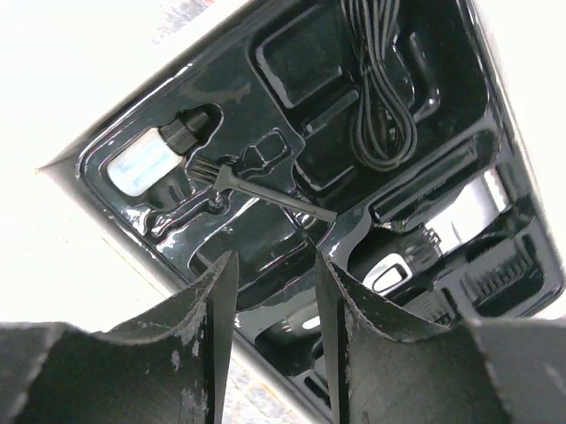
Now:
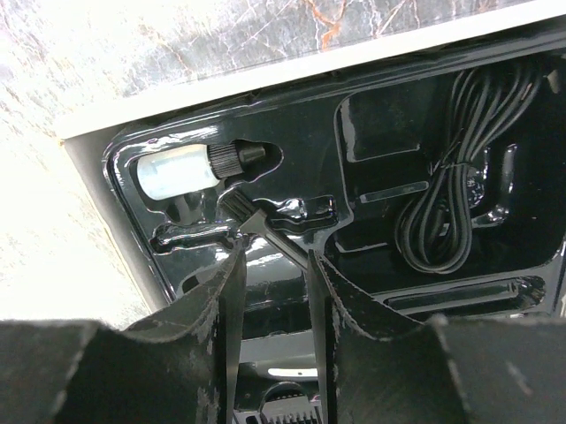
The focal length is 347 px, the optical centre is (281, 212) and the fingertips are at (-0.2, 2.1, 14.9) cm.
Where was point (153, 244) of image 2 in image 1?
[149, 237]
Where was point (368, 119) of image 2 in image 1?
[288, 67]
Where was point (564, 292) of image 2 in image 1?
[512, 133]
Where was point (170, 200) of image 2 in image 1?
[148, 191]
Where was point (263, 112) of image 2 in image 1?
[188, 79]
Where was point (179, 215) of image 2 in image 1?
[161, 202]
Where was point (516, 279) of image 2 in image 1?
[470, 140]
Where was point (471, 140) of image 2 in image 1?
[374, 41]
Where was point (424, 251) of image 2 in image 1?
[382, 151]
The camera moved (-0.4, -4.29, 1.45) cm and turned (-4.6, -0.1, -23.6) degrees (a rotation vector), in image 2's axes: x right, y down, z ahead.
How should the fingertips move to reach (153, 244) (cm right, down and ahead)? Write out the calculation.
Match in image 1: (149, 237)
Lens distortion: small
With the camera's turn undone = (149, 237) rotated by (4.6, 0.1, 23.6) degrees = (156, 155)
Shift in y = 155 - 244 = -89 px
Pixels from centre = 155 - 212 = -57 px
Depth = (focal length · move down - pixels from centre · move ahead) / shift = (347 · (-4.29) - (-57) · 1.45) / (-89) = (-1488.63 - (-82.65)) / (-89) = -1405.98 / (-89) = 15.8 cm
Right of the camera = (x - centre x) · depth / focal length = (153 - 281) · 15.8 / 347 = -5.8 cm
Down from the camera = (y - centre y) · depth / focal length = (244 - 212) · 15.8 / 347 = 1.5 cm
From the fingertips = (right, down, depth) - fingertips = (-5.8, 1.5, 15.8) - (-0.2, 2.1, 14.9) = (-5.6, -0.6, 0.9) cm
If I closed now, would that point be between the fingertips? no
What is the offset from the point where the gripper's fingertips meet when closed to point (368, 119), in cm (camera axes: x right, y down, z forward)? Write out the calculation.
Match in image 1: (288, 67)
Lens distortion: small
With the camera's turn undone = (288, 67) rotated by (4.6, 0.1, 23.6) degrees = (354, 50)
Shift in y = 50 - 119 = -69 px
Pixels from centre = 50 - 212 = -162 px
Depth = (focal length · move down - pixels from centre · move ahead) / shift = (347 · (-4.29) - (-162) · 1.45) / (-69) = (-1488.63 - (-234.9)) / (-69) = -1253.73 / (-69) = 18.2 cm
Right of the camera = (x - centre x) · depth / focal length = (368 - 281) · 18.2 / 347 = 4.6 cm
Down from the camera = (y - centre y) · depth / focal length = (119 - 212) · 18.2 / 347 = -4.9 cm
From the fingertips = (right, down, depth) - fingertips = (4.6, -4.9, 18.2) - (-0.2, 2.1, 14.9) = (4.8, -7.0, 3.3) cm
If I closed now, would that point be between the fingertips? no
